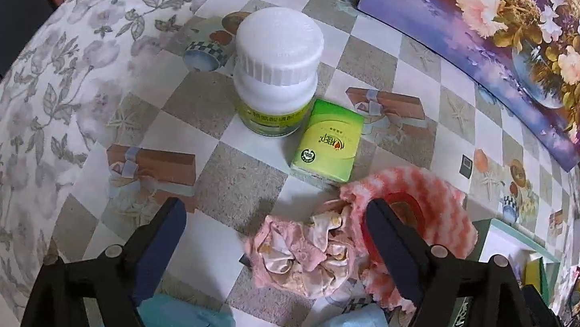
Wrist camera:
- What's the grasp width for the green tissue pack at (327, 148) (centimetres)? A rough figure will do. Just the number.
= 5
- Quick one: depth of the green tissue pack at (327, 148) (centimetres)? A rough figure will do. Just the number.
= 19
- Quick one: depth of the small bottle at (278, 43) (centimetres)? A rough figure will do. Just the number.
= 13
